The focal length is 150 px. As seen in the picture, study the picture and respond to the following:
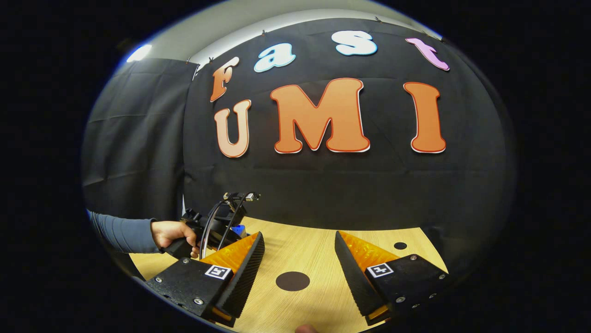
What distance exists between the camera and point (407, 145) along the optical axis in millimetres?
400

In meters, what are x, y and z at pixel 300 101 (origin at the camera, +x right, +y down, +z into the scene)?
(0.014, -0.301, 0.520)

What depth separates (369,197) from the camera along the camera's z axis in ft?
1.637

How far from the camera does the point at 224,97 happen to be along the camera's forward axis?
27.33 inches

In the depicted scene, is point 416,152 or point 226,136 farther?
point 226,136

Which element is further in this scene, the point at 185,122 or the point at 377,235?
the point at 185,122

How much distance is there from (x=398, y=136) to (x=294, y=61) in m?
0.565

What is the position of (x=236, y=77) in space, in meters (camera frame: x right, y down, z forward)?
(-0.345, -0.600, 0.637)

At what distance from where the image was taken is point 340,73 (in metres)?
0.432

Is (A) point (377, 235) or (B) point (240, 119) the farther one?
(B) point (240, 119)

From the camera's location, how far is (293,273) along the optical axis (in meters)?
0.344

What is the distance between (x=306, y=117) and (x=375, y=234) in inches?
23.86

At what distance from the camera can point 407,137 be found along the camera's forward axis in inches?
15.44

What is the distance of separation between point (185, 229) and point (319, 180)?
0.481 metres

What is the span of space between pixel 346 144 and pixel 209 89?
3.200 feet

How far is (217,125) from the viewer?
745mm

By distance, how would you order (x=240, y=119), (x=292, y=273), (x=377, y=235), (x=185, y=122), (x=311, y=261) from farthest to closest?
(x=185, y=122) > (x=240, y=119) > (x=377, y=235) > (x=311, y=261) > (x=292, y=273)

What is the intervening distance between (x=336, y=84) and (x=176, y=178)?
1111 millimetres

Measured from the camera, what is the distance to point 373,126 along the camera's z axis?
1.433 ft

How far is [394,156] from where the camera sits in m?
0.429

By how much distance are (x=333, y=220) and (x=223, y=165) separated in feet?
2.163

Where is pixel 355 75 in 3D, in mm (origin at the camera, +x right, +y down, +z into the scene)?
(220, -404, 412)

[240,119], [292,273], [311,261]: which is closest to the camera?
[292,273]
